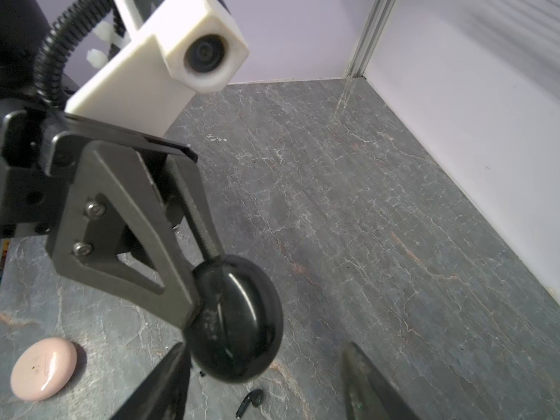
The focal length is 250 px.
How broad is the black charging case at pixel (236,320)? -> Around 35 mm, I'd say.
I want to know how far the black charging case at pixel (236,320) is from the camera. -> 98 mm from the camera.
